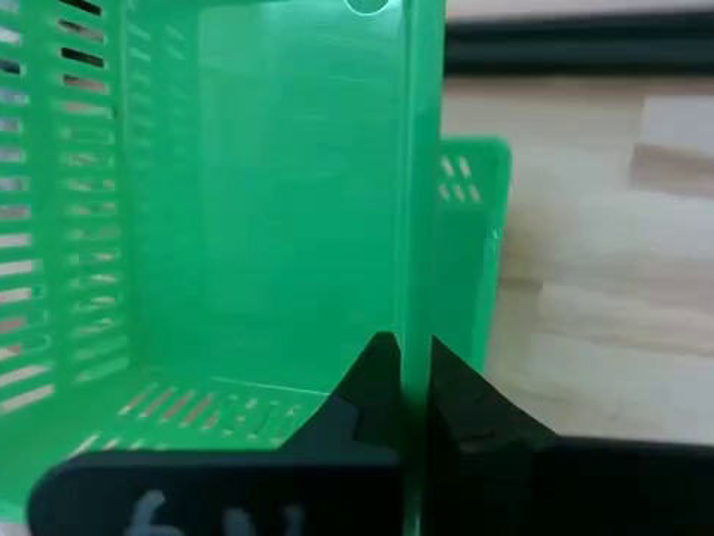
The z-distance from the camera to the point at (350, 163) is 154 mm.
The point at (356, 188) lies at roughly 155 mm from the camera.
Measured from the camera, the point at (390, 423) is 66 mm away.
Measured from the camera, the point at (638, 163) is 220 mm away.
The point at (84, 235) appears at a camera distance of 166 mm.
